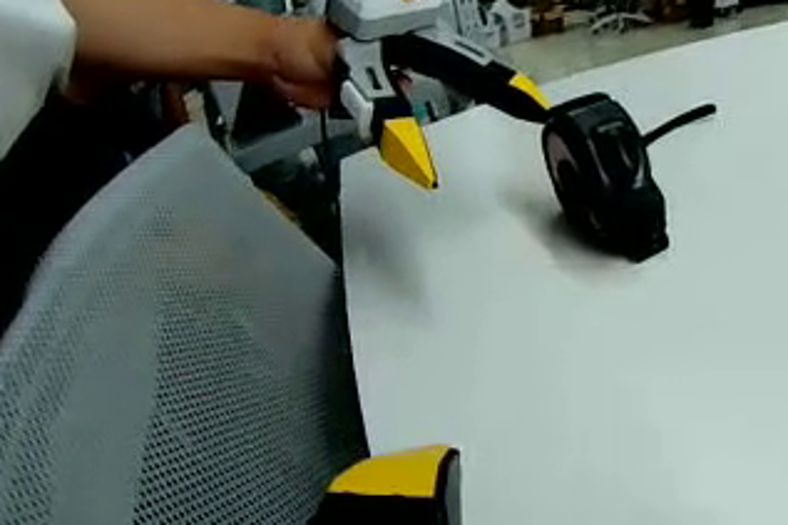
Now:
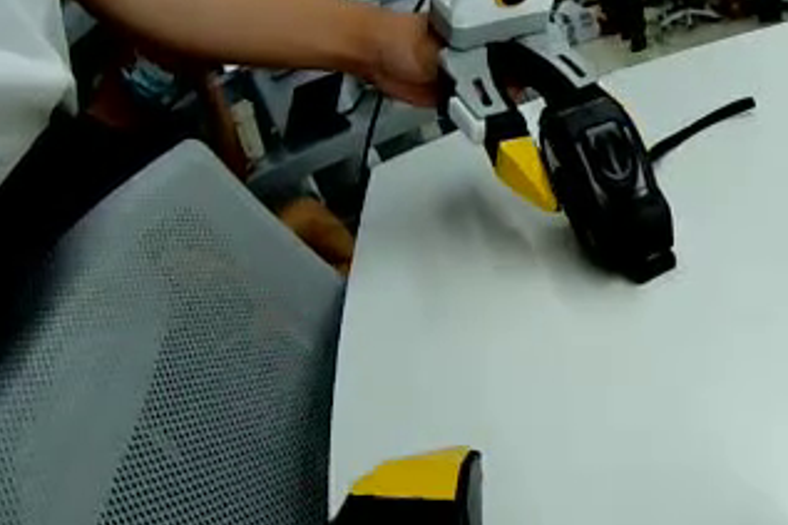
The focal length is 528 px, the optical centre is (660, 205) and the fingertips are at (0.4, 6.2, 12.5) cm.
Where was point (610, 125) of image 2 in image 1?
[617, 124]
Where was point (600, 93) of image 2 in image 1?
[602, 96]
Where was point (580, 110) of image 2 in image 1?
[588, 110]
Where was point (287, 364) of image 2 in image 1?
[294, 351]
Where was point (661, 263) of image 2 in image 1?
[658, 244]
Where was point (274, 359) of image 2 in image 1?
[282, 345]
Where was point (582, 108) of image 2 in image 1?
[589, 108]
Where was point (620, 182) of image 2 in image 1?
[626, 173]
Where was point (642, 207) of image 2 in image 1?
[641, 195]
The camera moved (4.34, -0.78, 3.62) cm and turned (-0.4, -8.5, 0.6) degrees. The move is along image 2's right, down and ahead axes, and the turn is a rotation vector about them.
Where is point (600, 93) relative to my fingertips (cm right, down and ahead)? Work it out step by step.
In image 1: (602, 96)
Lens distortion: small
Without the rotation = (602, 96) rotated by (0.4, 8.5, -0.6) degrees = (679, 93)
Disparity in x = 679 − 600 = 79 px
Pixels from centre = 679 − 660 = 19 px
Depth = (focal length × move right − pixels from centre × move ahead) / disparity = (528 × 4.34 − 19 × 3.62) / 79 = (2291.52 − 68.78) / 79 = 2222.74 / 79 = 28.1 cm
Right of the camera ≈ -3.3 cm
Down from the camera ≈ -6.1 cm
Offset = (right, down, depth) − fingertips = (-3.3, -6.1, 28.1) − (0.4, 6.2, 12.5) = (-3.7, -12.3, 15.6) cm
Between the fingers? no
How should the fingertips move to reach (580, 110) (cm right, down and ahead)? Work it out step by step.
In image 1: (588, 110)
Lens distortion: small
Without the rotation = (588, 110) rotated by (0.4, 8.5, -0.6) degrees = (666, 107)
Disparity in x = 666 − 580 = 86 px
Pixels from centre = 666 − 660 = 6 px
Depth = (focal length × move right − pixels from centre × move ahead) / disparity = (528 × 4.34 − 6 × 3.62) / 86 = (2291.52 − 21.72) / 86 = 2269.8 / 86 = 26.4 cm
Right of the camera = (x − centre x) × depth / focal length = (580 − 660) × 26.4 / 528 = -4.0 cm
Down from the camera = (y − centre y) × depth / focal length = (110 − 205) × 26.4 / 528 = -4.8 cm
Offset = (right, down, depth) − fingertips = (-4.0, -4.8, 26.4) − (0.4, 6.2, 12.5) = (-4.4, -11.0, 13.9) cm
Between the fingers? no
